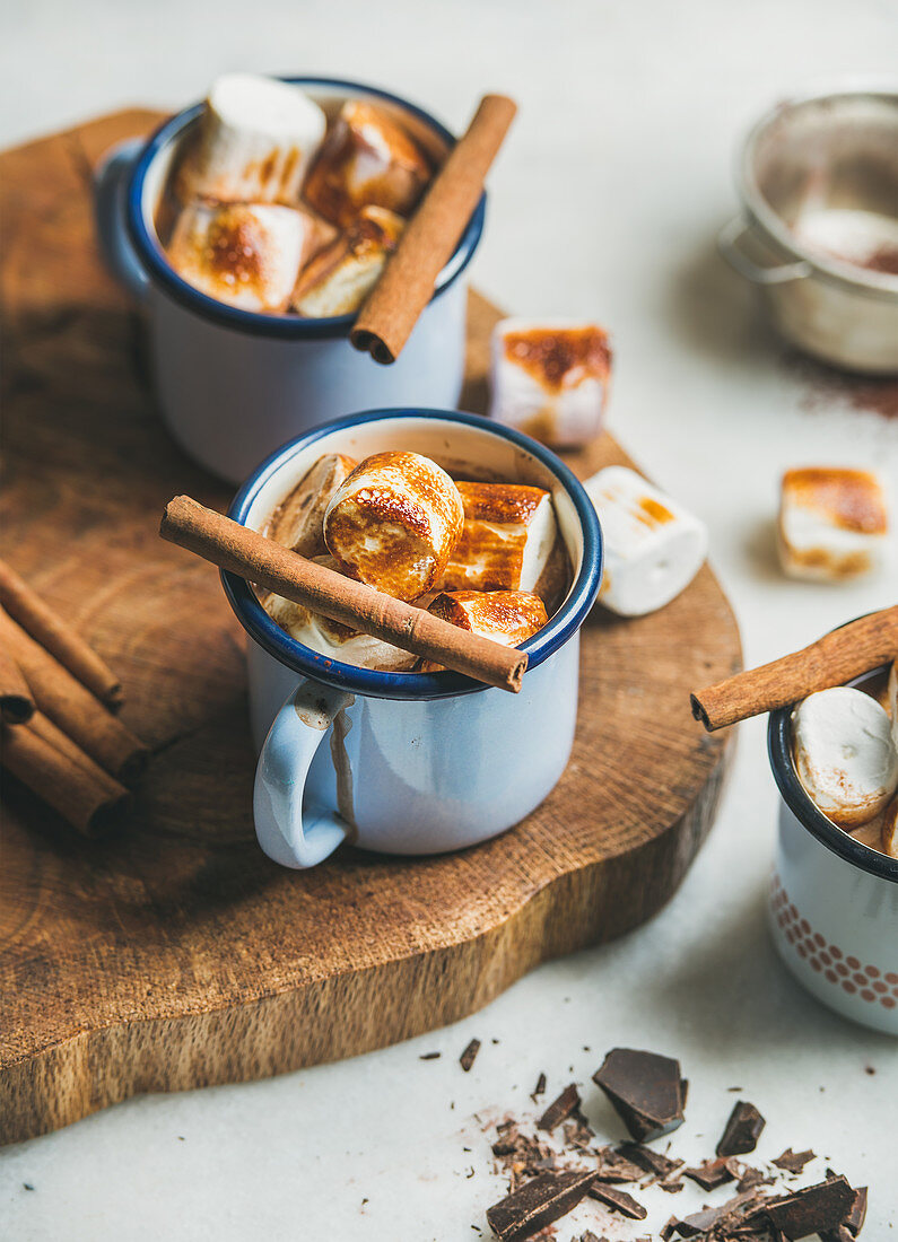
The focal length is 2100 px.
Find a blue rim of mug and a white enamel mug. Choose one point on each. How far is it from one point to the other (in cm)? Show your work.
Blue rim of mug: pixel (408, 679), depth: about 45.8 cm
White enamel mug: pixel (409, 719), depth: about 47.2 cm
Gap in the image plane: about 1.0 cm
Depth gap = 47.2 - 45.8 = 1.4 cm
Total distance = sqrt(gap in the image plane^2 + depth gap^2) = sqrt(1.0^2 + 1.4^2) = 1.7 cm
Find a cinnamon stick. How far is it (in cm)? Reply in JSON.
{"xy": [338, 595], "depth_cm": 45.8}
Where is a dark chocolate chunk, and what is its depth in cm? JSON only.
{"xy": [643, 1091], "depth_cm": 50.3}
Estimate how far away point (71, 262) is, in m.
0.646
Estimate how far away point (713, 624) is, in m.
0.561
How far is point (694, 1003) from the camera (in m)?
0.532
